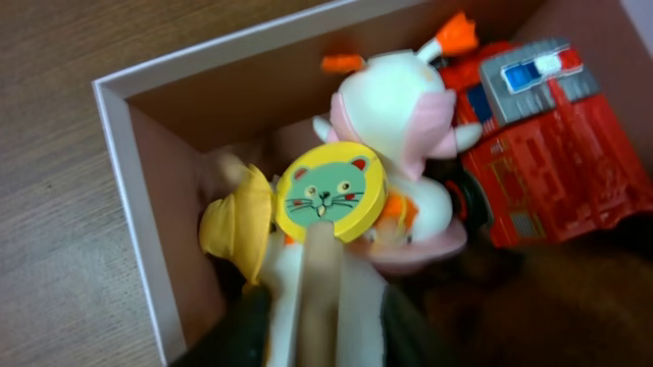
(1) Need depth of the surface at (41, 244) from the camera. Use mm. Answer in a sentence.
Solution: The camera is separated from the surface at (41, 244) by 191 mm.
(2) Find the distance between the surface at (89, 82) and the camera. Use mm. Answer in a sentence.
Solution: The surface at (89, 82) appears at a camera distance of 207 mm.
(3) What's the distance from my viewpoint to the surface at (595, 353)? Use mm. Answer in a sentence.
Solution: The distance from the camera to the surface at (595, 353) comes out to 102 mm.
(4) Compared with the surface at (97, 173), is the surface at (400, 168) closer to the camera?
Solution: Yes.
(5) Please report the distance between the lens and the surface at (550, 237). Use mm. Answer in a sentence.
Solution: The camera sees the surface at (550, 237) at a depth of 121 mm.
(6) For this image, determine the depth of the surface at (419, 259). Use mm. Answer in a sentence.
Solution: From the viewpoint of this photo, the surface at (419, 259) is 136 mm away.
